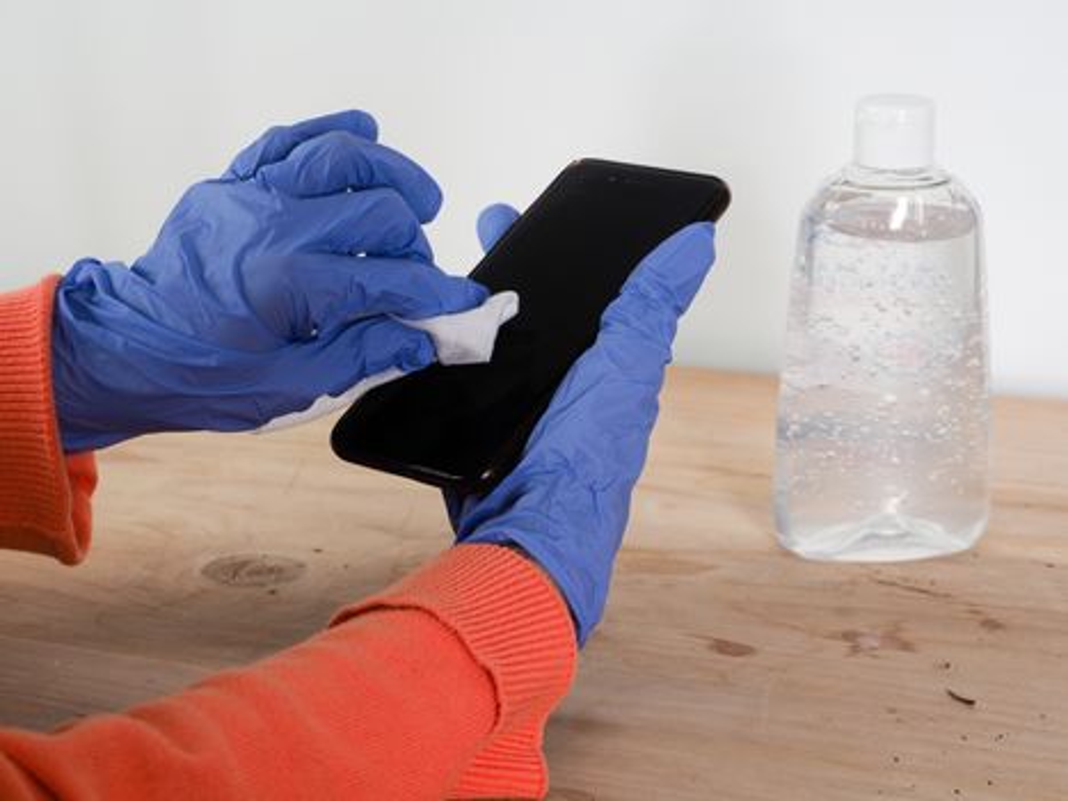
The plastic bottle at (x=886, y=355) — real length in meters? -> About 0.167 m.
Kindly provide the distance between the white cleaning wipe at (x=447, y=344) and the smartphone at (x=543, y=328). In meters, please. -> About 0.049 m.
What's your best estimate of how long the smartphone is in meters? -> About 0.144 m.
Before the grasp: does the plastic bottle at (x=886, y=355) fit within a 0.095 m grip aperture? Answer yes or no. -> Yes.
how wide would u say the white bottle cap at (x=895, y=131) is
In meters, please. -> About 0.028 m.
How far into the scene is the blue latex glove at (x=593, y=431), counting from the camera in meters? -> About 0.860 m.
